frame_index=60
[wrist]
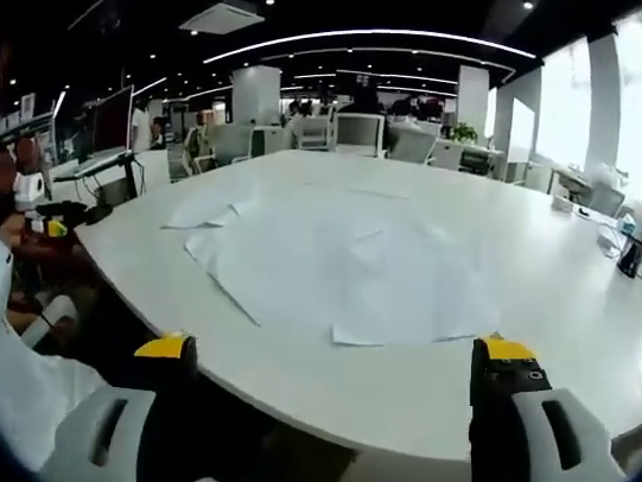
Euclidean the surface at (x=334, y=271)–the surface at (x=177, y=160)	271.3 cm.
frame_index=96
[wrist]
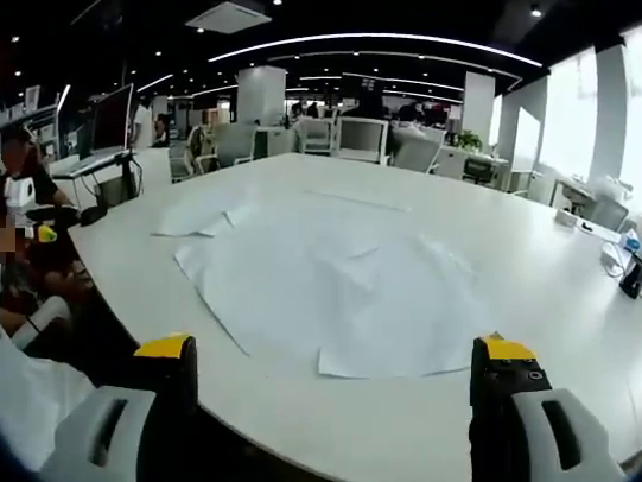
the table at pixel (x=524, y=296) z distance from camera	29.1 cm.
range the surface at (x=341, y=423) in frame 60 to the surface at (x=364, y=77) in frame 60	343.9 cm.
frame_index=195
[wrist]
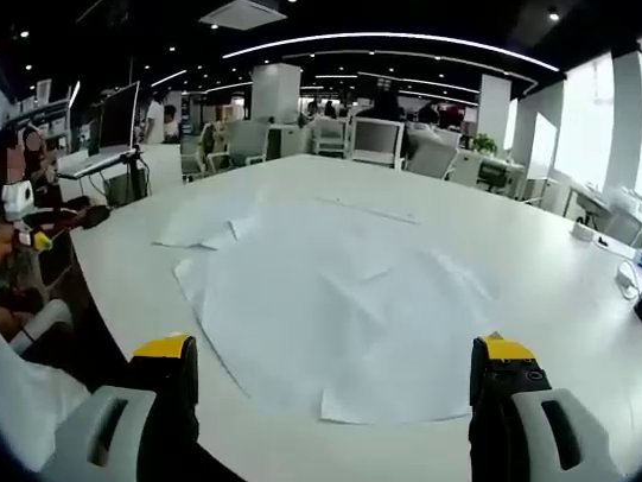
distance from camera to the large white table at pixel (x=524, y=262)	40.5 cm.
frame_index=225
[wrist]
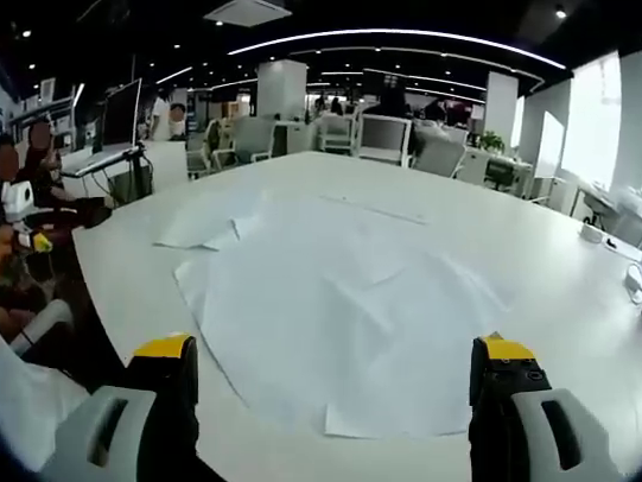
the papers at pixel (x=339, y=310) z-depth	29.6 cm.
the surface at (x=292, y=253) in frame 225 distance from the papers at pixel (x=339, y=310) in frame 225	14.3 cm.
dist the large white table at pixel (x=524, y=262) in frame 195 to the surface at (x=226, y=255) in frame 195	59.2 cm.
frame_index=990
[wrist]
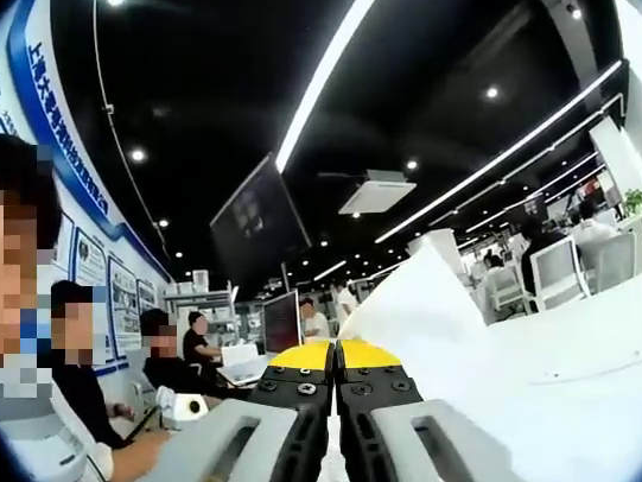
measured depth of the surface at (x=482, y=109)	246.7 cm.
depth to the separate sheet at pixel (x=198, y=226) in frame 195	48.9 cm.
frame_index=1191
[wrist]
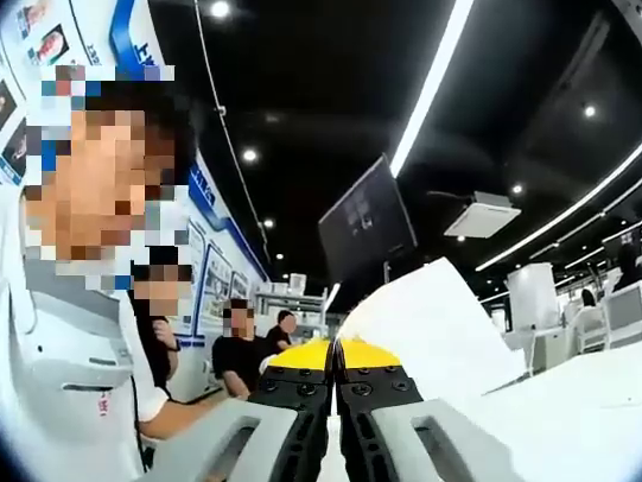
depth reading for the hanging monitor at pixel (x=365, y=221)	97.5 cm.
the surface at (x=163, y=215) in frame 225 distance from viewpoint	51.7 cm.
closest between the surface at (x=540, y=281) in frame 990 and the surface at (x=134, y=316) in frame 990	The surface at (x=540, y=281) in frame 990.
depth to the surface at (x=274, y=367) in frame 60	20.3 cm.
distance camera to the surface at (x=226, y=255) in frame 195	39.5 cm.
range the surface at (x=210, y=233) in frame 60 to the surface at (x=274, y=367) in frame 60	30.6 cm.
